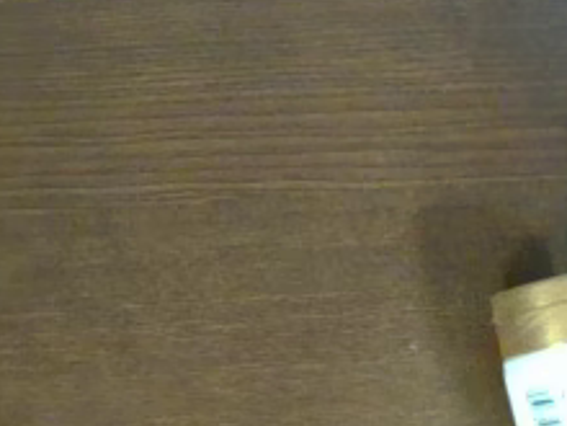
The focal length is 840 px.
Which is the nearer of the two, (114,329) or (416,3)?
(114,329)

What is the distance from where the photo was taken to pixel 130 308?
35.3 centimetres

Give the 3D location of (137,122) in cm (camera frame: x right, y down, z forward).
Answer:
(-6.5, -3.9, 37.5)

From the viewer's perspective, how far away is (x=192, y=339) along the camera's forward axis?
351 mm

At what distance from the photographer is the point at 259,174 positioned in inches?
14.61

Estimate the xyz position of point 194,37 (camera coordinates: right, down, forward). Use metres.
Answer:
(-0.041, -0.078, 0.386)

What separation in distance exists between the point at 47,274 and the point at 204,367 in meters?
0.079

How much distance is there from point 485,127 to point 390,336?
0.102 meters

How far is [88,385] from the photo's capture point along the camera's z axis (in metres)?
0.344

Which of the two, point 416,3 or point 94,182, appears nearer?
point 94,182

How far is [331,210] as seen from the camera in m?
0.368

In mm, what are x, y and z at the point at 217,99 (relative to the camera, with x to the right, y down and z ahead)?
(-30, -50, 379)

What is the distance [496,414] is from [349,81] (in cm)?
15.8

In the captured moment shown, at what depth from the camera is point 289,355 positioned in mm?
351

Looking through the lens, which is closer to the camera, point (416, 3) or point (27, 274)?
point (27, 274)

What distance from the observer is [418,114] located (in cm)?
38.1

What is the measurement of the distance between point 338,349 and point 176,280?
7.5 cm

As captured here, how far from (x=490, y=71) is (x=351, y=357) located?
0.468 ft

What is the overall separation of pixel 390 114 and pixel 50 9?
161 mm

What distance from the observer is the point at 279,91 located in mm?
381

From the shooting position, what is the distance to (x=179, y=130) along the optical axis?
37.5 centimetres
